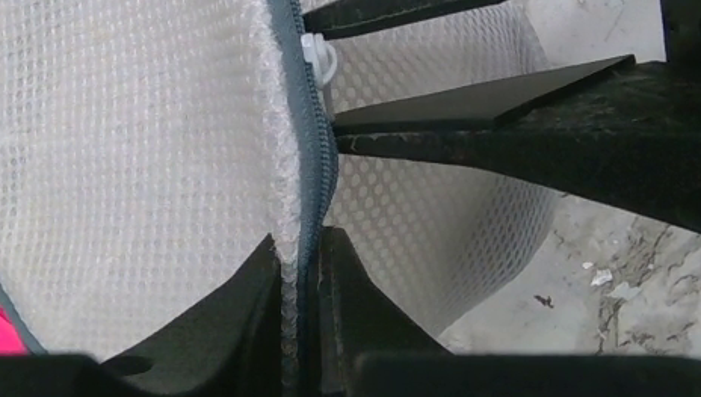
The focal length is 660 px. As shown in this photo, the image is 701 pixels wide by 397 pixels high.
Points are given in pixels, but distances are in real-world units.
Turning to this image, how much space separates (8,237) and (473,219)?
14.4cm

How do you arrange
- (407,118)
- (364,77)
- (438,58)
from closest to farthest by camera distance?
(407,118), (364,77), (438,58)

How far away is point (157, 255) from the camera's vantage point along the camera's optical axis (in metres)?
0.166

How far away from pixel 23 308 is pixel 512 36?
0.175 meters

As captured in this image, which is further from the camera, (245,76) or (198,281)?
(198,281)

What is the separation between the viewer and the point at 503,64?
0.625 ft

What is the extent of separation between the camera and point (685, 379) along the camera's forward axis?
34 millimetres

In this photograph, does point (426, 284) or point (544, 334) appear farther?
point (544, 334)

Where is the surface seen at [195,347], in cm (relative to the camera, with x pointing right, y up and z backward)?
(-1.9, -1.8, -8.0)

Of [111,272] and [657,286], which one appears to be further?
[657,286]

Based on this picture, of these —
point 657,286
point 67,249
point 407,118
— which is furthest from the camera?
point 657,286

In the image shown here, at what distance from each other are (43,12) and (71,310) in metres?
0.086

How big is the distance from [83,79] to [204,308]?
107 mm

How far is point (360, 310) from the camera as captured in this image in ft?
0.311

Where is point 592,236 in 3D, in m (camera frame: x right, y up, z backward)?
(0.102, -0.016, -0.279)

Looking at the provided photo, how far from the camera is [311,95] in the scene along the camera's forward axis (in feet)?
0.390

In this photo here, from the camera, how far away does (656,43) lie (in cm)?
27.9

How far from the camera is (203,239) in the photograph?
15.3 cm

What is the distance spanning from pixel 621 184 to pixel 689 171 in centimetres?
1.0

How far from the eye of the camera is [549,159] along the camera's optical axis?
0.104m

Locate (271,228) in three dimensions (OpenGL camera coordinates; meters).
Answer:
(-0.015, -0.006, -0.123)

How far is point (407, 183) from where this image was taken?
161 millimetres

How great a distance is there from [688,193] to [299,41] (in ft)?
0.225
